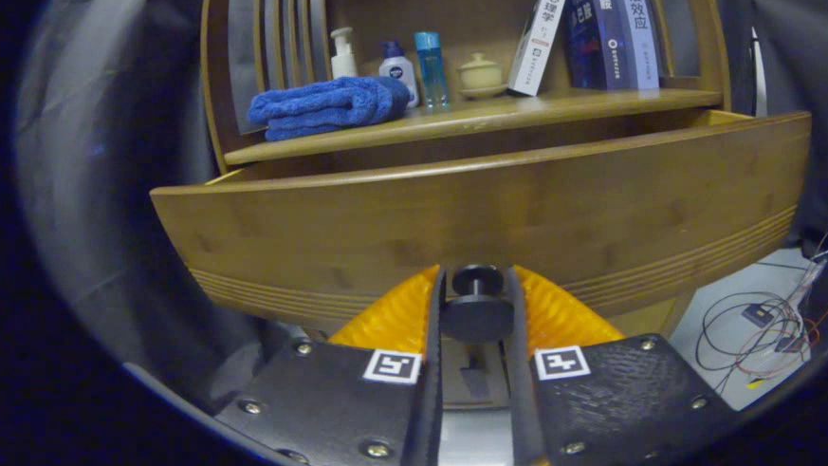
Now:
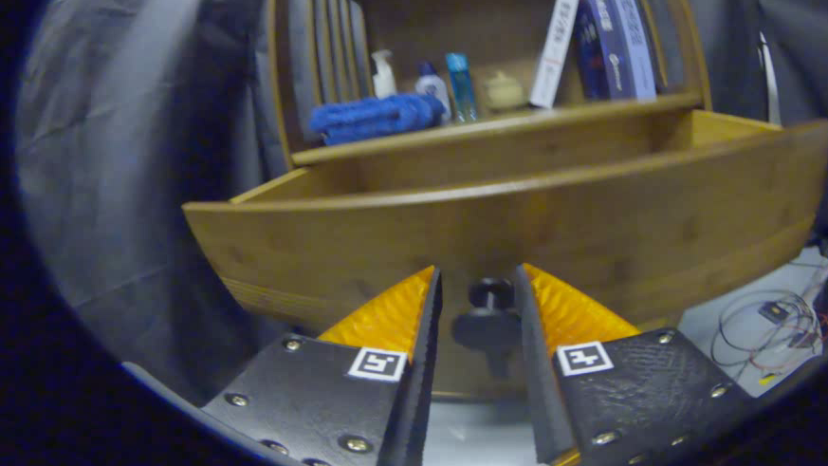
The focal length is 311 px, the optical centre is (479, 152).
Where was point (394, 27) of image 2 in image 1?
[359, 4]
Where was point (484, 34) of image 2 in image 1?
[462, 13]
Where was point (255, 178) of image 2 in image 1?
[205, 175]
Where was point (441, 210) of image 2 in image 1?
moved
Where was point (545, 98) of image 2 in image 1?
[529, 84]
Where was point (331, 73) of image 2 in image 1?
[280, 54]
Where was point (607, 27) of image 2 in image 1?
[606, 6]
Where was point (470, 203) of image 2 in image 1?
moved
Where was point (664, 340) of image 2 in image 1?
on the gripper
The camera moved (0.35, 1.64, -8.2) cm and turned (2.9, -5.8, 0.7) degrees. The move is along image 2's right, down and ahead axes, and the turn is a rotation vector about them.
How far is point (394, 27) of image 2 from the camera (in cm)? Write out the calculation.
Match in image 1: (359, 4)
Lens distortion: too large to triangulate
Depth by eye ≈ 66.4 cm
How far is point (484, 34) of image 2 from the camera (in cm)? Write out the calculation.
Match in image 1: (462, 13)
Lens distortion: too large to triangulate
Depth by eye ≈ 65.7 cm
